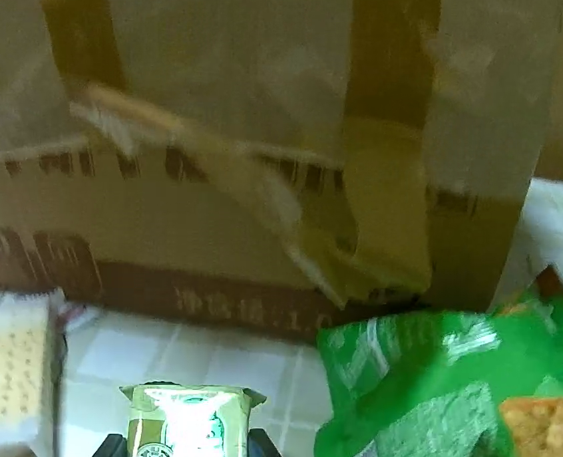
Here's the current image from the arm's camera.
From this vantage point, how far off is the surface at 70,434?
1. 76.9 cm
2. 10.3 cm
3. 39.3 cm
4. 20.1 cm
4. 20.1 cm
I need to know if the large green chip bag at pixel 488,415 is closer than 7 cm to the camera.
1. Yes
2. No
2. No
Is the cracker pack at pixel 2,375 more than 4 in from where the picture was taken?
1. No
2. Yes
2. Yes
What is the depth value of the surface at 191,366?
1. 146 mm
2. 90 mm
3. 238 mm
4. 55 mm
3. 238 mm
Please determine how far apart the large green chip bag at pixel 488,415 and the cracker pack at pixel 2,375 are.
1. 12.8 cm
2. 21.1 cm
2. 21.1 cm
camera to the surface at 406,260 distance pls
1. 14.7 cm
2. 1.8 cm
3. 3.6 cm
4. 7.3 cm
1. 14.7 cm
